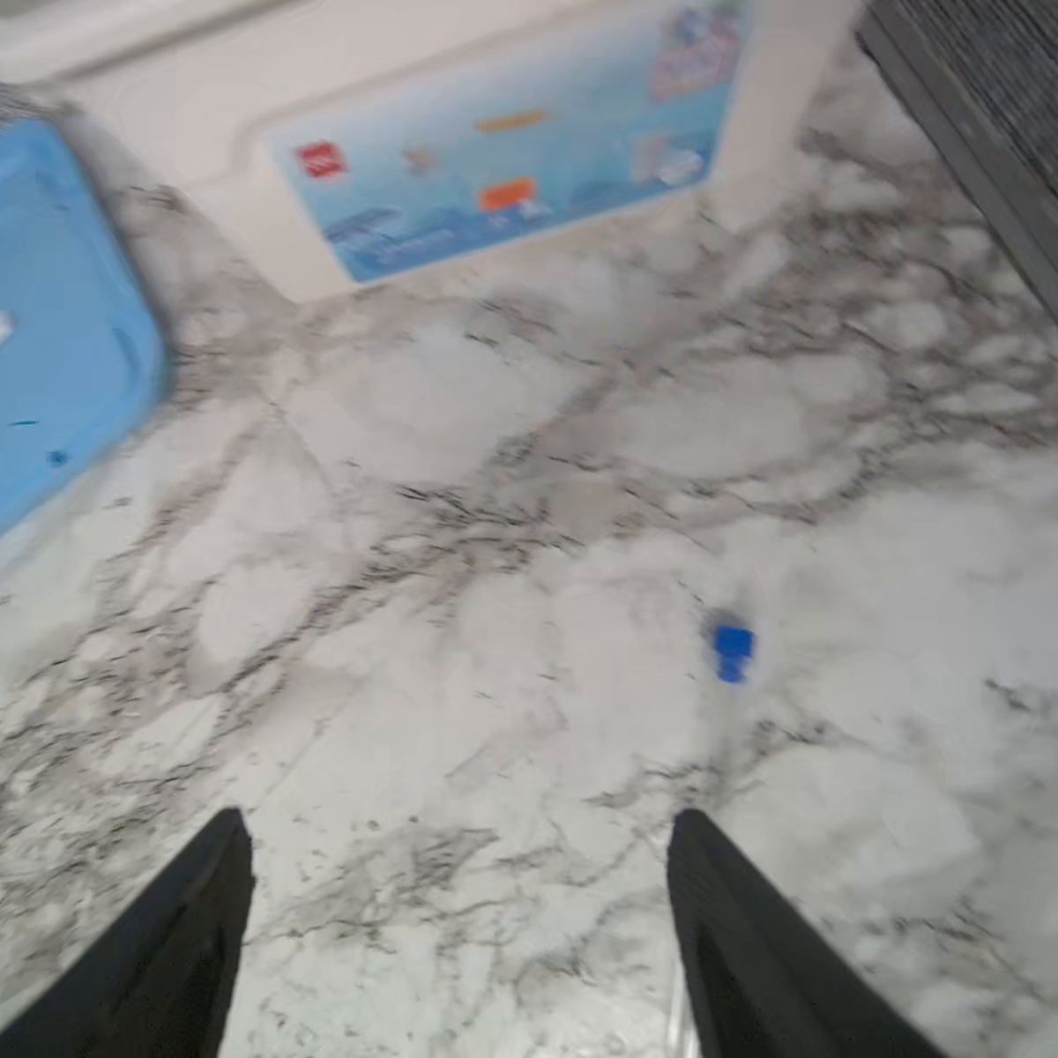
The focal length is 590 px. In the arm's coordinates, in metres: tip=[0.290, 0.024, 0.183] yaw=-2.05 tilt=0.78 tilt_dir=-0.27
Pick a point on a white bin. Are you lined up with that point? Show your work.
White bin: at (383, 137)
Spot straight below the gripper: (536, 751)
Gap right in the image ≈ -0.041 m
Gap up in the image ≈ 0.213 m
Image right, in the arm's axes = (cos(yaw), sin(yaw)) = (cos(-2.05), sin(-2.05)) = (-0.461, -0.887)
Image up, in the arm's axes = (-sin(yaw), cos(yaw)) = (0.887, -0.461)
Move = gap right × image right + gap up × image up = -0.041 × (-0.461, -0.887) + 0.213 × (0.887, -0.461) = (0.208, -0.062) m
Target = tip + move = (0.290, 0.024) + (0.208, -0.062) = (0.498, -0.038) m
Length of the move = √(0.208² + (-0.062)²) = 0.217 m
Lined up (within 0.02 m)? 0.217 ≥ 0.02, so no
